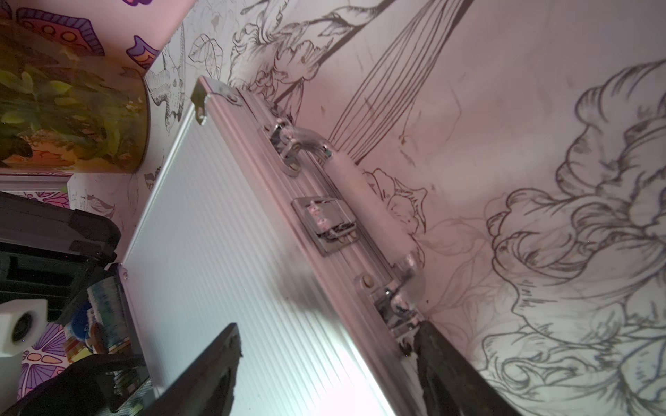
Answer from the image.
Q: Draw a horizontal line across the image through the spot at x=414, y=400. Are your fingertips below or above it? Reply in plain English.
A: In the image, the fingertips are above the spot at x=414, y=400.
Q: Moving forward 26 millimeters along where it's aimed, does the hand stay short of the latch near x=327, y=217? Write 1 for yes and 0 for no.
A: 1
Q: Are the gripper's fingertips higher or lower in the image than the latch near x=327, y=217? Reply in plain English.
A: In the image, the gripper's fingertips appear lower than the latch near x=327, y=217.
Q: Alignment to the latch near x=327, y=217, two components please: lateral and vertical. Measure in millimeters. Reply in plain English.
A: Translate 1 millimeter to the left and 31 millimeters up.
